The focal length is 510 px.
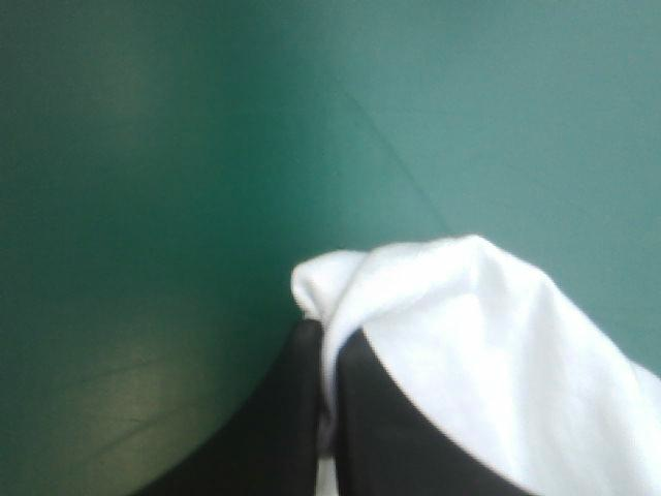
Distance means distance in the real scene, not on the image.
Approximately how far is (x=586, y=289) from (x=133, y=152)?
17.3cm

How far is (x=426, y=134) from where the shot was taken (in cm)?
19.0

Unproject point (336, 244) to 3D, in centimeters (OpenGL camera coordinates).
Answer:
(0.4, -0.8, -18.6)

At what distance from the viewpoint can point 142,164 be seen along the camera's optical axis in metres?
0.198

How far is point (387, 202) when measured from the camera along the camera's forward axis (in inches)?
7.39

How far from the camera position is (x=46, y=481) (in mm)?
181

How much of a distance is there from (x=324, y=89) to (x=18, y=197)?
0.413 ft

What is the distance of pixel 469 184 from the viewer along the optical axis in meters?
0.186

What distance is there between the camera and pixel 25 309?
19.2 centimetres

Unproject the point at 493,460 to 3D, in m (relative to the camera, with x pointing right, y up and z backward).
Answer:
(0.048, -0.069, -0.149)

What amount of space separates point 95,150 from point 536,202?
0.167 m

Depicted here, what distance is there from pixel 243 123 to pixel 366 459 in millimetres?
153

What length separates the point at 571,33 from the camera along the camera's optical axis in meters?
0.192

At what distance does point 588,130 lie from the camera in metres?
0.185

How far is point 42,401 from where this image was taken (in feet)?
0.609

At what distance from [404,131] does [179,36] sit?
98 mm

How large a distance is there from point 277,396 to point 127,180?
5.51 inches

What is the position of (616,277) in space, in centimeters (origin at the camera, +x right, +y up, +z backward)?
(9.9, -1.9, -17.7)
